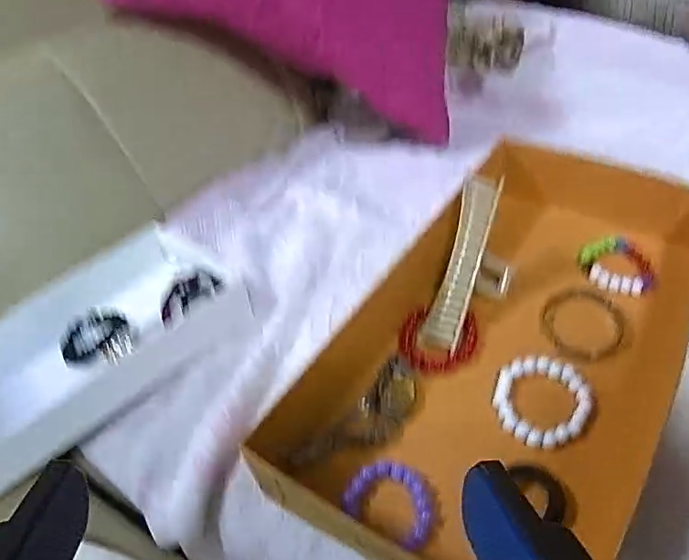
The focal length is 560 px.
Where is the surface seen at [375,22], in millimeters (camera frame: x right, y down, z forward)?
(41, -287, 580)

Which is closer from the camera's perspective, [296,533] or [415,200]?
[296,533]

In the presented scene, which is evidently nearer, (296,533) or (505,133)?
(296,533)

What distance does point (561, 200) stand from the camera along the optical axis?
50.0cm

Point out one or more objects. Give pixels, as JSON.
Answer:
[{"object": "orange tray", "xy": [688, 277]}]

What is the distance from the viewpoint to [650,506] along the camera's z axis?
274 millimetres

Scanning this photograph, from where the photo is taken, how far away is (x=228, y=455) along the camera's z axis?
1.189 ft

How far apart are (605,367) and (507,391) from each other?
7.6 cm

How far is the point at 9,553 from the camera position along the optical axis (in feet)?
0.223

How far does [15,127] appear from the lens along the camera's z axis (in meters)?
0.459

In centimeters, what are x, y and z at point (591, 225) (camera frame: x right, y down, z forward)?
(22.8, -5.2, 47.9)

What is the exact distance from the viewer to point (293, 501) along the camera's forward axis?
0.302 metres

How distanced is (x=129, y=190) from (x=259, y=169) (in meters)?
0.156

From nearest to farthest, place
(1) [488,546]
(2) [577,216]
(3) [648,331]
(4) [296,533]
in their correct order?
(1) [488,546], (4) [296,533], (3) [648,331], (2) [577,216]

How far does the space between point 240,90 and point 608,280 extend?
0.441 meters

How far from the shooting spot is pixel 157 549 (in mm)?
329

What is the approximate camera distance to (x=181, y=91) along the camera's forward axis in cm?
56.3

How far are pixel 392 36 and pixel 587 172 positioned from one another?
0.873ft
